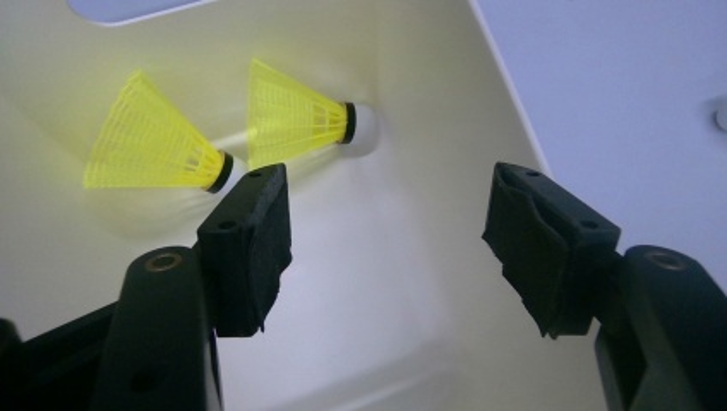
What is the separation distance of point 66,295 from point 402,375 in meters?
0.21

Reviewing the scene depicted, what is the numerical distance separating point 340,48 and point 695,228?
0.917 feet

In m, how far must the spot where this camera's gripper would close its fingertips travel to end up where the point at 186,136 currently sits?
0.13

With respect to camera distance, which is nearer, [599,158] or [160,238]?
[160,238]

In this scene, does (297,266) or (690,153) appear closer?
(297,266)

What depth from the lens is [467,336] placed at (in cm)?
23.3

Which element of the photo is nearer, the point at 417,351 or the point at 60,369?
the point at 60,369

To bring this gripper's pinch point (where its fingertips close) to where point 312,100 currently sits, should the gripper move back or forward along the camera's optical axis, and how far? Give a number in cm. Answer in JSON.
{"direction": "forward", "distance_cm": 10.6}

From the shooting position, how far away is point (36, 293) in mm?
224

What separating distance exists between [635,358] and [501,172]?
5.4cm

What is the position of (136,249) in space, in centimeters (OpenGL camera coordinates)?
(-14.2, -2.7, -23.1)

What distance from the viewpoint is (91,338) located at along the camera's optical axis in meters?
0.07

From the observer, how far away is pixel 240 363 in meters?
0.23

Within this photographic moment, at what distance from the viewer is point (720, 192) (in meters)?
0.27

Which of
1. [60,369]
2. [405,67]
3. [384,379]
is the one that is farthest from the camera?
[384,379]

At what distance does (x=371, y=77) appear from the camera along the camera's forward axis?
0.754ft

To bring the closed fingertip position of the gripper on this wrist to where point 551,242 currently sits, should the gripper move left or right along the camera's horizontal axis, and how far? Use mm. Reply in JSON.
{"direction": "right", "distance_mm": 36}

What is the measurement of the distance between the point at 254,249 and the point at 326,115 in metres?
0.15

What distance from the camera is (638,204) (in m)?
0.27

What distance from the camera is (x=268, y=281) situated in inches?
3.46

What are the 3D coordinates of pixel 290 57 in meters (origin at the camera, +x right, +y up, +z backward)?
(-0.044, 0.089, -0.222)

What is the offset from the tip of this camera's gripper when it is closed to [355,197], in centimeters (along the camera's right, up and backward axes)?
(-1.0, 0.1, -13.9)

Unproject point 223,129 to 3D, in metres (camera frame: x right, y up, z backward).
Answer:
(-0.092, 0.050, -0.243)

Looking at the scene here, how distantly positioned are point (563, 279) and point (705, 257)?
0.908ft

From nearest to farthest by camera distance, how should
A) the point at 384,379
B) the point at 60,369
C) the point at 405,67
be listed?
the point at 60,369 → the point at 405,67 → the point at 384,379

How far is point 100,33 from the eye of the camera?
16.4cm

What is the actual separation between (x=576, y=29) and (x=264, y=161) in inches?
10.01
